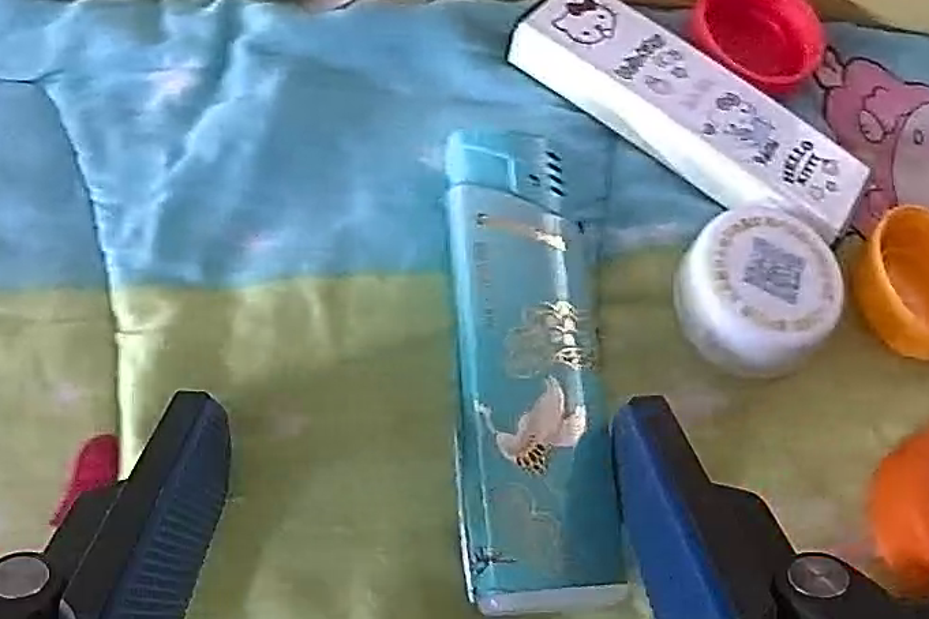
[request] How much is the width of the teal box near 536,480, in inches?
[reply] 0.9 in, roughly.
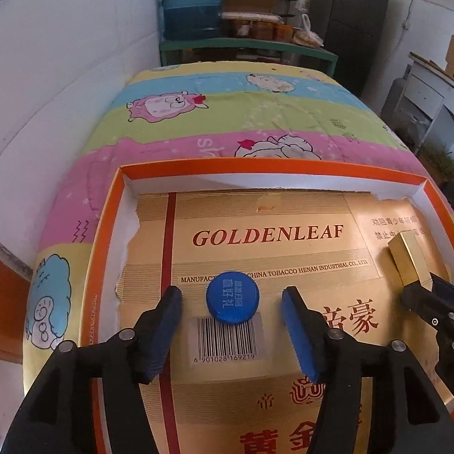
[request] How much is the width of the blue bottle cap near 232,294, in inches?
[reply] 1.1 in, roughly.
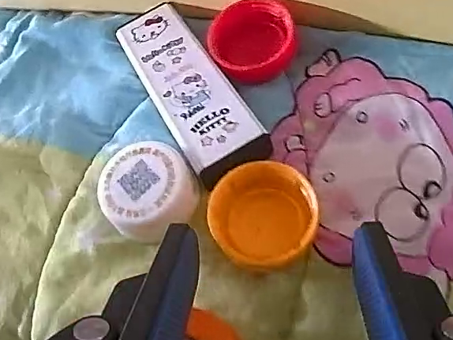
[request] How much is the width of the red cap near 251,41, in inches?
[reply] 1.2 in, roughly.
